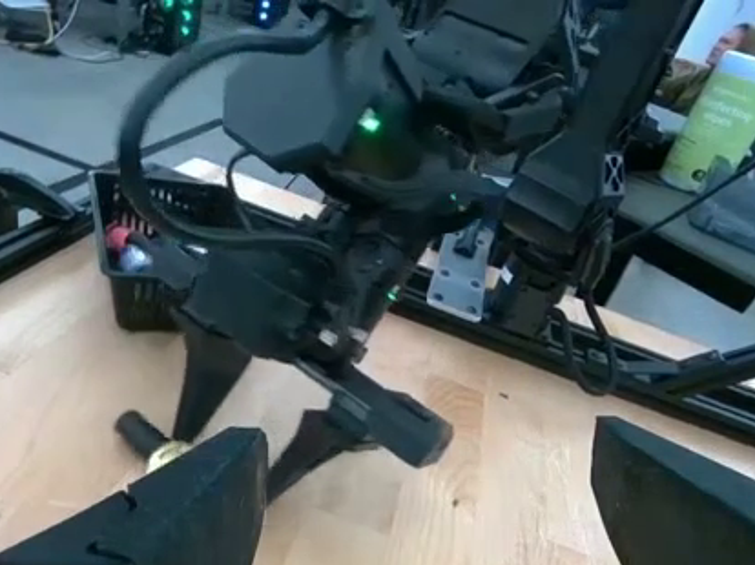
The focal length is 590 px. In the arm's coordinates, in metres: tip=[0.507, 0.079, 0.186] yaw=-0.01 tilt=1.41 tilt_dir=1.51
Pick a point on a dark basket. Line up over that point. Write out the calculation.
Dark basket: pixel (199, 201)
Going straight down, the gripper lands: below the picture
Gap right in the picture ≈ -0.132 m
Gap up in the picture ≈ 0.406 m
Picture right, in the arm's axes = (cos(yaw), sin(yaw)) = (cos(-0.01), sin(-0.01)) = (1.000, -0.010)
Picture up, in the arm's axes = (-sin(yaw), cos(yaw)) = (0.010, 1.000)
Move = gap right * picture right + gap up * picture up = -0.132 * (1.000, -0.010) + 0.406 * (0.010, 1.000) = (-0.128, 0.407) m
Target = tip + move = (0.507, 0.079) + (-0.128, 0.407) = (0.379, 0.486) m
Length of the move = sqrt((-0.128)^2 + 0.407^2) = 0.427 m
Lined up already (within 0.02 m)? 0.427 >= 0.02, so no
